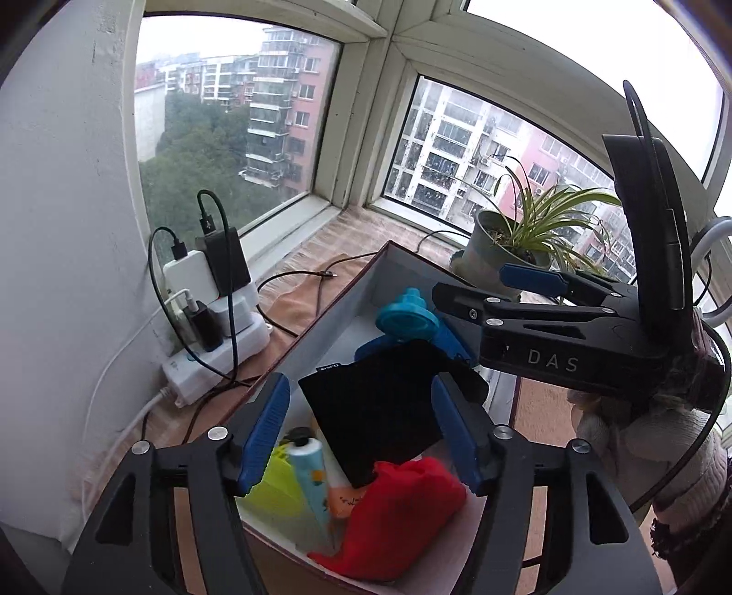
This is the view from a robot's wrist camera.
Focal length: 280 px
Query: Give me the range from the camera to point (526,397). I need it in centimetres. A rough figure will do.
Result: 34 cm
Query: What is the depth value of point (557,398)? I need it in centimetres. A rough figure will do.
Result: 35 cm
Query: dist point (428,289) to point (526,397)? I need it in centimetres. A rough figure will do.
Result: 22 cm
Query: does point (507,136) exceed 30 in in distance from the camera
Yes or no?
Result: no
